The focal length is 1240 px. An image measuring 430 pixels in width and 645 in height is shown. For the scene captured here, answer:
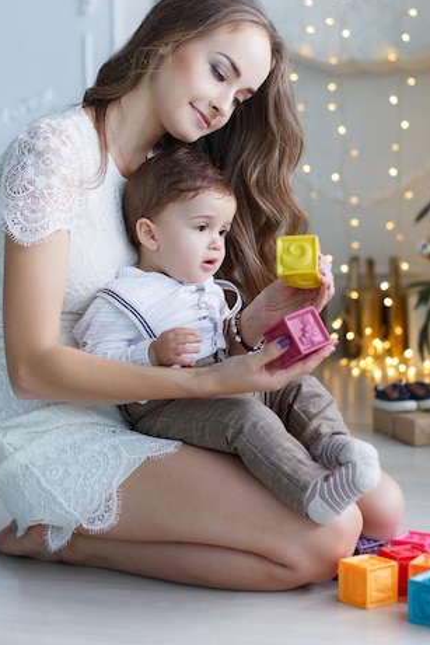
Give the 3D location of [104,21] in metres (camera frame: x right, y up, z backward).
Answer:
(-0.40, 1.09, -4.47)

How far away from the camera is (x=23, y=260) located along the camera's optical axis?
197cm

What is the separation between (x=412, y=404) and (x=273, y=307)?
1284 millimetres

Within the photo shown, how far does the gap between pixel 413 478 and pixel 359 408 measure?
0.87m

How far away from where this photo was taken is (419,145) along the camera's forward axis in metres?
4.70

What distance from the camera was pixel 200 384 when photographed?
193 centimetres

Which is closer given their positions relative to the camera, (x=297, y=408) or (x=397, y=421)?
(x=297, y=408)

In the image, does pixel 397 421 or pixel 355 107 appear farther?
pixel 355 107

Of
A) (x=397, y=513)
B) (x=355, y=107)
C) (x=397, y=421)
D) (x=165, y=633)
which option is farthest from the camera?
(x=355, y=107)

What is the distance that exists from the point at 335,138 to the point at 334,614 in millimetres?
3048

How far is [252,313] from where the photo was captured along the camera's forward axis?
2163mm

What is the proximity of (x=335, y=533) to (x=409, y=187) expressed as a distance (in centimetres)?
292

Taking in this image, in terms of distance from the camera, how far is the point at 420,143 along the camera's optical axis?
4.70 meters

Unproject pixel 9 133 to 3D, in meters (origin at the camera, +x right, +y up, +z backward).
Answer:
(-0.76, 0.70, -4.58)

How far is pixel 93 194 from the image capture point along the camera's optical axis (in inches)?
82.3

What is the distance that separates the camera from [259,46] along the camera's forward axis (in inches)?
81.2

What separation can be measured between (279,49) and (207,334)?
521 millimetres

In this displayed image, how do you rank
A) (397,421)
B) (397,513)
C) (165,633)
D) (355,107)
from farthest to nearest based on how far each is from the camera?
(355,107), (397,421), (397,513), (165,633)

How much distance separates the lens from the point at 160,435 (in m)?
2.11

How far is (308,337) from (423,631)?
469 mm

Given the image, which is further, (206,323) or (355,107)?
(355,107)

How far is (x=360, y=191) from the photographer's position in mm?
4765

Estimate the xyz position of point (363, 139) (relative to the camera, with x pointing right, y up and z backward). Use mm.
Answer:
(569, 700, -4734)
